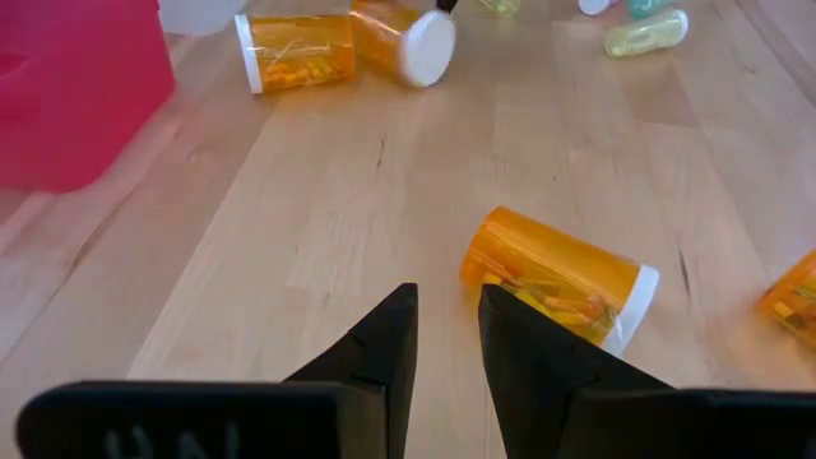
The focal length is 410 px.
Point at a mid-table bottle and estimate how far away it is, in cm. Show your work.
Location: (561, 273)
Edge pixels: (469, 243), (643, 316)
Size in the image = sqrt((643 - 469)^2 + (316 - 243)^2) = 189 px
True size ≈ 6.9 cm
Depth = focal length * true size / size in the image = 410 * 6.9 / 189 = 15.0 cm
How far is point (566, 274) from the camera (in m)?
0.154
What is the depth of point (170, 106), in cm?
24.5
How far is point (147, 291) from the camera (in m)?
0.173
